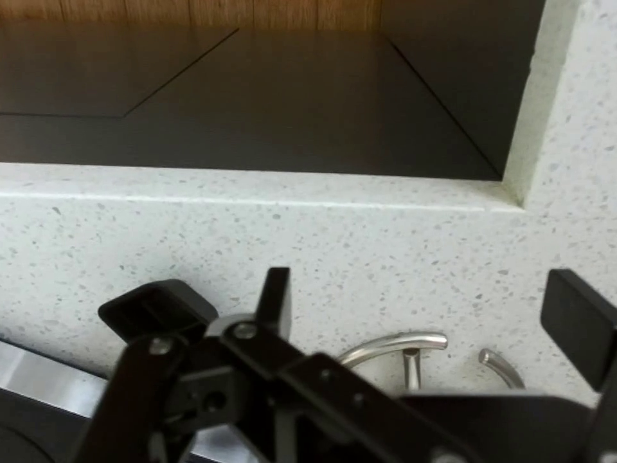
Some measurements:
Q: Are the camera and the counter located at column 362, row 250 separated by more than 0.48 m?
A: Nope
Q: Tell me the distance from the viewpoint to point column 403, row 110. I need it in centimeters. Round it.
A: That's 43 cm.
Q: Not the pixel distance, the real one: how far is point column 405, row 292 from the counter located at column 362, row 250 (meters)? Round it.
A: ~0.04 m
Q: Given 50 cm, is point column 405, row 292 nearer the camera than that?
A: Yep
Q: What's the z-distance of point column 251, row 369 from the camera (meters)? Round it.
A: That's 0.10 m.
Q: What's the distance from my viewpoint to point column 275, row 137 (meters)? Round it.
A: It's 0.36 m away.
